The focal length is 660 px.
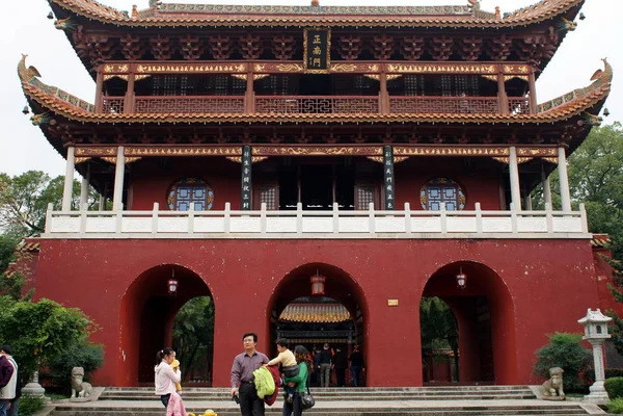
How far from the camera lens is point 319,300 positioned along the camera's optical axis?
2305 cm

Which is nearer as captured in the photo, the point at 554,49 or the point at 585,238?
the point at 585,238

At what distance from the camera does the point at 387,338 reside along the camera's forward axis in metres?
14.0

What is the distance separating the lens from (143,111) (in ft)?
53.7

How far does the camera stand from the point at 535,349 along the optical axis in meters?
13.9

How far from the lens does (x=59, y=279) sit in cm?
1425

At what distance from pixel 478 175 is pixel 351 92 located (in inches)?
156

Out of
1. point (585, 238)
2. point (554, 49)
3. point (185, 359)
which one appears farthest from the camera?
point (185, 359)

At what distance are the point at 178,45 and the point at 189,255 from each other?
572 cm

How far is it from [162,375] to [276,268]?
6.98 meters

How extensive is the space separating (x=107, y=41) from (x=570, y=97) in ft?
37.7

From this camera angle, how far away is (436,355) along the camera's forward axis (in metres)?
25.2

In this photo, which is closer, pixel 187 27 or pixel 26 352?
pixel 26 352

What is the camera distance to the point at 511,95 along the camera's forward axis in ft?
59.0

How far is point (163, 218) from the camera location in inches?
577

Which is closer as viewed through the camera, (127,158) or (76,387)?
(76,387)

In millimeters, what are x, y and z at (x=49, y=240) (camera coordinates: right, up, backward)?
(-5723, -714, -14492)

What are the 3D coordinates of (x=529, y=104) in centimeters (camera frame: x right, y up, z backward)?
(544, 258, -1659)

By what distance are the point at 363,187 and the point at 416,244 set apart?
290 cm

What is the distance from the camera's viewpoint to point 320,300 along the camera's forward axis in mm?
23016

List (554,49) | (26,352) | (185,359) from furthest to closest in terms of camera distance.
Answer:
(185,359) → (554,49) → (26,352)

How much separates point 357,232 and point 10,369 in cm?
807

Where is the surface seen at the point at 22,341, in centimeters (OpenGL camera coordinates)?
(-471, -217, -1081)
